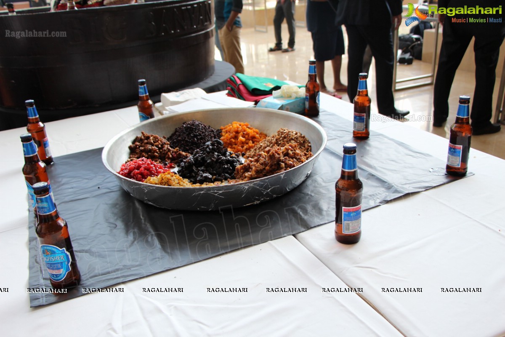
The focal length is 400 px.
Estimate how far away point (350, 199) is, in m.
0.908
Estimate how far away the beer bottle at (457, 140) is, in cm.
116.5
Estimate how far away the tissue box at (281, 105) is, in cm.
178.2
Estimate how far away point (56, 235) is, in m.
0.813
